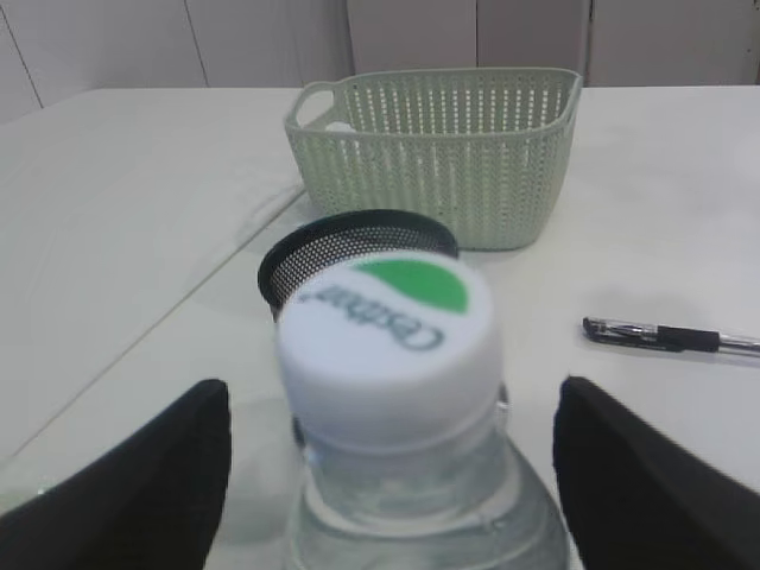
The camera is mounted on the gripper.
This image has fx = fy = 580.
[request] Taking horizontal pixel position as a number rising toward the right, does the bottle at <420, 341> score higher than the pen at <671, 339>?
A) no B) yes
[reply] A
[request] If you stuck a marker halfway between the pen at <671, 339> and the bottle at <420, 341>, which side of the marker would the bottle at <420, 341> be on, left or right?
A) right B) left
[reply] B
